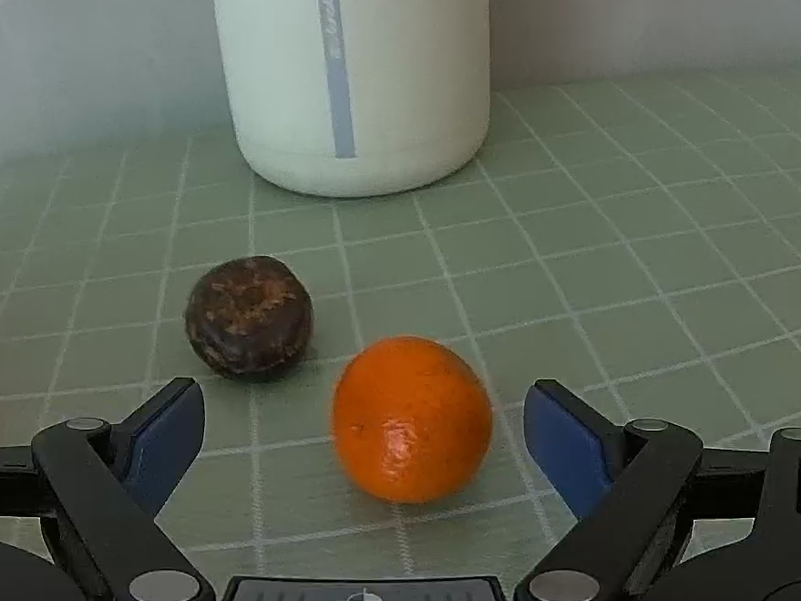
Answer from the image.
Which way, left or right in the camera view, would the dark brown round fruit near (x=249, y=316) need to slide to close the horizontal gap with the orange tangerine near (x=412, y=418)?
Right.

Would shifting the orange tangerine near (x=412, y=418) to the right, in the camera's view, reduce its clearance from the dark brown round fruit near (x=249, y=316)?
No.

